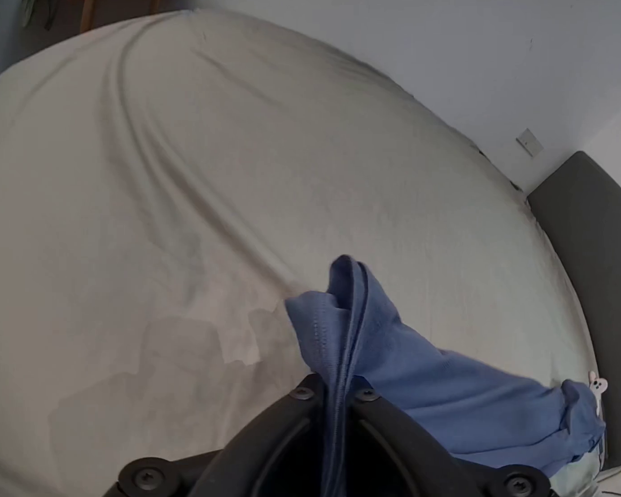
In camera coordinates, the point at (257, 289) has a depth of 18.5 cm.
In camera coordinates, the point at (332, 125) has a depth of 40.0 cm.
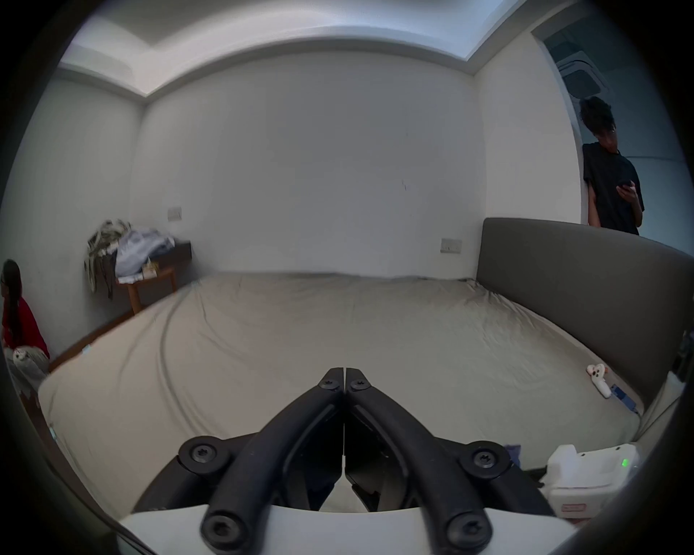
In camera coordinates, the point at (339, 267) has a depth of 138.5 cm.
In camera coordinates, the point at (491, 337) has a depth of 63.4 cm.
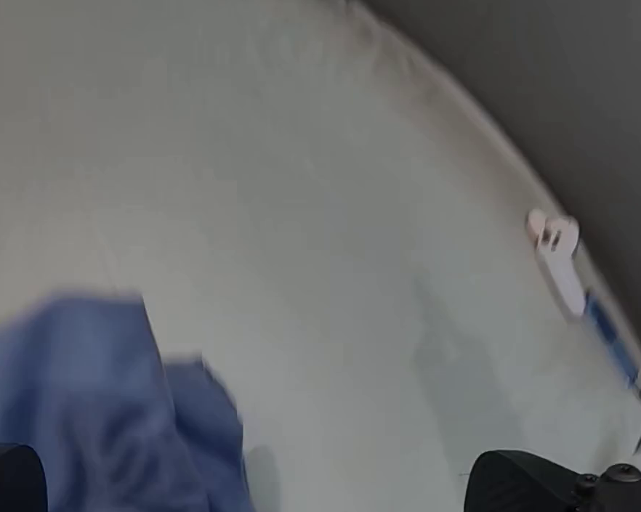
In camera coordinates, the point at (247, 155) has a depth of 35.4 cm.
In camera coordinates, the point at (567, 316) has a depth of 48.7 cm.
